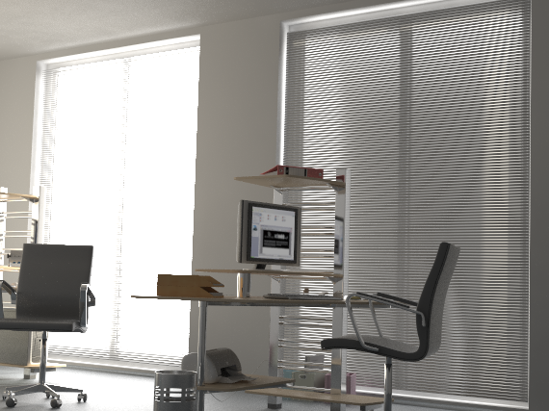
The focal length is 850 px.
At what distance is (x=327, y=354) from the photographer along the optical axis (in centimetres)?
644

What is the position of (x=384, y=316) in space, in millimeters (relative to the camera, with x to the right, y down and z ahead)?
(805, 809, 6232)

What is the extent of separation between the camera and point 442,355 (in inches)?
235

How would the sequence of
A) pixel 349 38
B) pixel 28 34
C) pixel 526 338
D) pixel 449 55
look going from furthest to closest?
pixel 28 34, pixel 349 38, pixel 449 55, pixel 526 338

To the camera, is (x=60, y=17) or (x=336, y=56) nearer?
(x=336, y=56)

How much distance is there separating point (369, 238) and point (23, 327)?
2560 mm

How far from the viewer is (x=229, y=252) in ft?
22.7

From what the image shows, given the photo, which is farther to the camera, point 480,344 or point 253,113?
point 253,113

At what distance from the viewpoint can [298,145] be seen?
676 centimetres

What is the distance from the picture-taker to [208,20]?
7.14 meters

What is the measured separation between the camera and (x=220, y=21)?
282 inches

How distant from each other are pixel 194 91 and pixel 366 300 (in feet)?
10.3

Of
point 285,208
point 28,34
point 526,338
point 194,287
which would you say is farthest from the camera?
point 28,34

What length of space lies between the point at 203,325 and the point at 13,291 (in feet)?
6.24

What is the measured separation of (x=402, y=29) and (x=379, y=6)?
0.26 m

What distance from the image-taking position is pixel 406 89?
6.31 m

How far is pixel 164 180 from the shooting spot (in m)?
7.60

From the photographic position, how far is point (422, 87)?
20.5ft

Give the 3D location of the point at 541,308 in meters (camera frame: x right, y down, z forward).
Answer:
(1.74, 0.67, 5.57)

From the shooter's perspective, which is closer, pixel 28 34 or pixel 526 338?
pixel 526 338

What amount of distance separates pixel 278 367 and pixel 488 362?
144 centimetres

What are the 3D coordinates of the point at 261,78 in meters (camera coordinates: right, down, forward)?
(-0.11, -1.03, 6.92)

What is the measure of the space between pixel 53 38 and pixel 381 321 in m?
3.99
